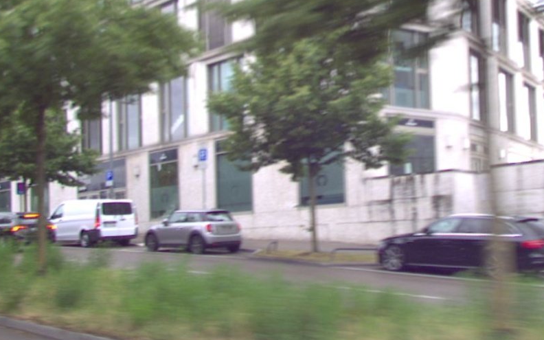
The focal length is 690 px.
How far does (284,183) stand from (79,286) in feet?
68.9

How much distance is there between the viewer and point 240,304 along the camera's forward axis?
301 inches

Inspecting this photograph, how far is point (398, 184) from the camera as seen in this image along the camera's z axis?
83.2 feet

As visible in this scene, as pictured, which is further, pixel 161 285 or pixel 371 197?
pixel 371 197

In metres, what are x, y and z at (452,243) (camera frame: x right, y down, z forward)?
(4.16, 1.63, 15.33)

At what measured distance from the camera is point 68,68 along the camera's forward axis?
11.7 meters

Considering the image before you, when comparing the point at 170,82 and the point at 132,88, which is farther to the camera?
the point at 132,88

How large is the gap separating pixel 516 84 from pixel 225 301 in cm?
3270

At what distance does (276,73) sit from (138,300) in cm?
1244

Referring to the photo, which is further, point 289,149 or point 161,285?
point 289,149

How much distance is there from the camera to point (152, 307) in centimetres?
819

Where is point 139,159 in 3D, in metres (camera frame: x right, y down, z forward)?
(-7.14, -0.53, 38.19)

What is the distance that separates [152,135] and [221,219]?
1634cm

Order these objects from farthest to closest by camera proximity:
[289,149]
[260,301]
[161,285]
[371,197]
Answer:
1. [371,197]
2. [289,149]
3. [161,285]
4. [260,301]

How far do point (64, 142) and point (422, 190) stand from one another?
17096mm

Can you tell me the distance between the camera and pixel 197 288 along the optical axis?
876cm

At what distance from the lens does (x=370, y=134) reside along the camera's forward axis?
18.5m

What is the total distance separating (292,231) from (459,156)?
25.9 ft

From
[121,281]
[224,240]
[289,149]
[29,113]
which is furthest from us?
[224,240]

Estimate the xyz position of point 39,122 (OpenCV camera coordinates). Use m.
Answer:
(-3.82, -0.76, 11.82)

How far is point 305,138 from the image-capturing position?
19.9 m

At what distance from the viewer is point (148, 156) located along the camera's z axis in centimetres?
3764

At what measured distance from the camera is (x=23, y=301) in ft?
31.8
